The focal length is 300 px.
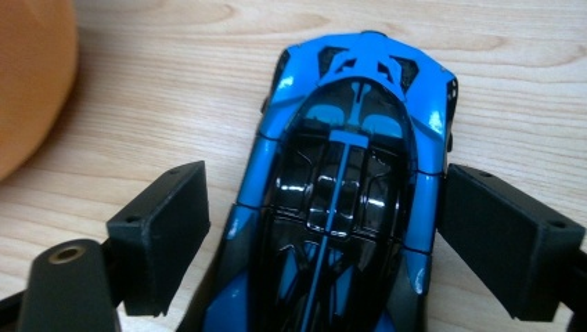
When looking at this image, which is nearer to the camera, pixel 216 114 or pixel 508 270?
pixel 508 270

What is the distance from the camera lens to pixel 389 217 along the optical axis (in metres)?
0.080

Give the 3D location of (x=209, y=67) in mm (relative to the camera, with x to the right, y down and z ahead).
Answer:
(-41, -48, 148)

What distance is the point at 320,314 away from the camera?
7.4 cm

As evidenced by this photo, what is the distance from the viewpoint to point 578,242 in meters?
0.057

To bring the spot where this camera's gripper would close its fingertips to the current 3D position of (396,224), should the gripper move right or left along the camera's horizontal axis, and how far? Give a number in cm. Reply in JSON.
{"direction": "right", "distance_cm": 1.8}

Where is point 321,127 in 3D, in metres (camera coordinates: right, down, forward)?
(0.008, -0.011, 0.086)

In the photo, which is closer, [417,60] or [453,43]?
[417,60]

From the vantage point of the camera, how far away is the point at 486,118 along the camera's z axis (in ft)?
0.412

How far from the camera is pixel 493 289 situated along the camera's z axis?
7.0 cm

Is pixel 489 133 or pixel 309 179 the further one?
pixel 489 133

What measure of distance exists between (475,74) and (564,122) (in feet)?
0.128

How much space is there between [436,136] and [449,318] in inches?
2.50

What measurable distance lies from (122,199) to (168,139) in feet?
0.105

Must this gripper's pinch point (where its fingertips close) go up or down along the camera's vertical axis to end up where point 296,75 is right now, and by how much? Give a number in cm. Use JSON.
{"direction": "up", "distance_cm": 3.3}

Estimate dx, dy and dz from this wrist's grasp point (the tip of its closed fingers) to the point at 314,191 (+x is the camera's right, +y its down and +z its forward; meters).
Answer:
(-0.003, 0.000, -0.031)

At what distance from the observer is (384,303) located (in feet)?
0.237

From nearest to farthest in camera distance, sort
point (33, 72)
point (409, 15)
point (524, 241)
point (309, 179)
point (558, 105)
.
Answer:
point (524, 241) < point (309, 179) < point (33, 72) < point (558, 105) < point (409, 15)

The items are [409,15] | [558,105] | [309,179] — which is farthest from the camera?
[409,15]

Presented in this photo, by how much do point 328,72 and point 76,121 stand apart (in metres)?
0.127

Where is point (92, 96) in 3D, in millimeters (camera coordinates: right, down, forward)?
(-99, -34, 147)

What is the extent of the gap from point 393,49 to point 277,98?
37 millimetres

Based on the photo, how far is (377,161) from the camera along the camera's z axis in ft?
0.273

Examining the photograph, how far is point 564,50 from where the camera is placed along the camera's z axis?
5.29 inches

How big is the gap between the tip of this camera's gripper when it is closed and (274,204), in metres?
0.034

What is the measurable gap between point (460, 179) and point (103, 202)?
0.133 meters

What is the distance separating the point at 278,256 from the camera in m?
0.079
